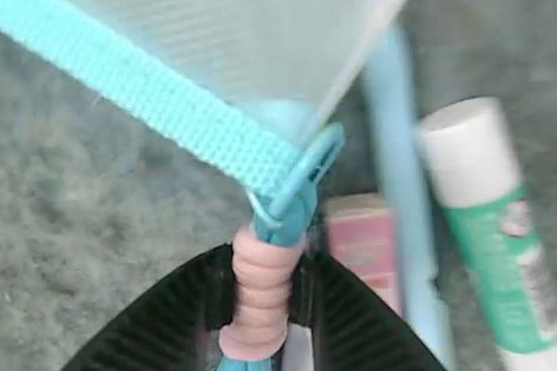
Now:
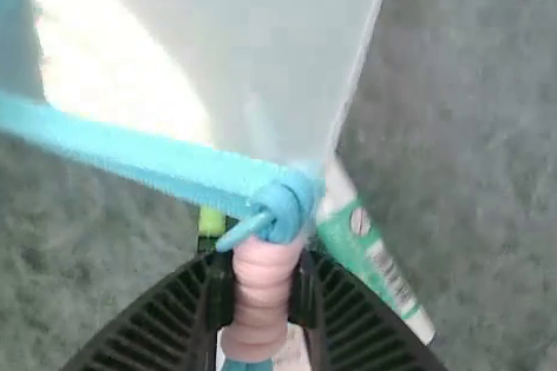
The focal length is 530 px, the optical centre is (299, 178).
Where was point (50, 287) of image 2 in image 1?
[73, 246]
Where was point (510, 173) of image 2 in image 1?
out of view
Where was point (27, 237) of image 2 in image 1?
[38, 181]
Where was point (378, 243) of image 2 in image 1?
[534, 249]
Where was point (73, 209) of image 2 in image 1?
[98, 147]
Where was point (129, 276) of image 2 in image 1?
[176, 241]
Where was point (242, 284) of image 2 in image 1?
moved
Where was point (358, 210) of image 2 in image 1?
[515, 201]
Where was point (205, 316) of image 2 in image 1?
on the gripper
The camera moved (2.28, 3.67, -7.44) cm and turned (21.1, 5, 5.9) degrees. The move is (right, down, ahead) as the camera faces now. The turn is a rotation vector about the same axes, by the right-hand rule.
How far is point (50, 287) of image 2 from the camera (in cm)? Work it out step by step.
In image 1: (73, 246)
Lens distortion: small
With the camera's turn undone = (73, 246) rotated by (-21.1, -5, -5.9) degrees = (0, 505)
Disparity in y = 505 - 287 = 218 px
Pixels from centre = 505 - 178 = 327 px
Depth = (focal length * move down - pixels from centre * move ahead) / disparity = (530 * 3.67 - 327 * (-7.44)) / 218 = (1945.1 - (-2432.88)) / 218 = 4377.98 / 218 = 20.1 cm
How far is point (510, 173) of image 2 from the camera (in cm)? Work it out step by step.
In image 1: out of view, so can't triangulate
Estimated depth ~ 22.6 cm
